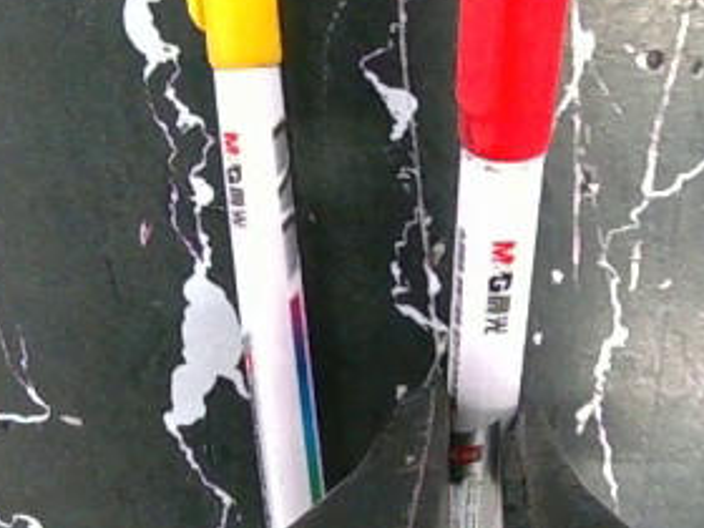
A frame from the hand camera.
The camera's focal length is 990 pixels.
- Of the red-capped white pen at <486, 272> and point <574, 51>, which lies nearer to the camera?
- the red-capped white pen at <486, 272>
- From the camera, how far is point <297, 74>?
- 0.161 m
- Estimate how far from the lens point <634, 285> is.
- 0.162 m
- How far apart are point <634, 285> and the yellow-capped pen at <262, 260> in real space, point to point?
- 0.061 m
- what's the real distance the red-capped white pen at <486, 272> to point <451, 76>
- 0.048 m
